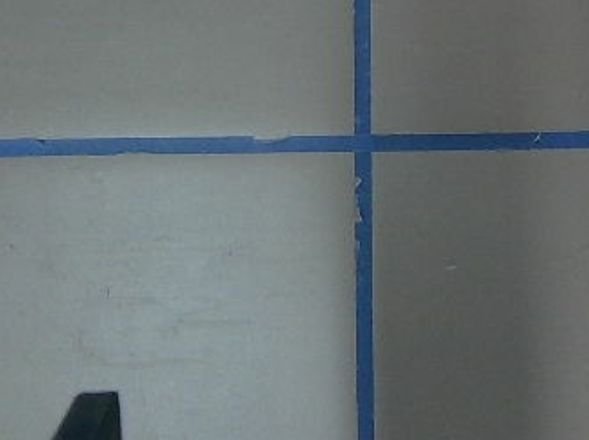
* **the blue tape grid near 364,143 approach depth from the jaw tips:** 33.2 cm
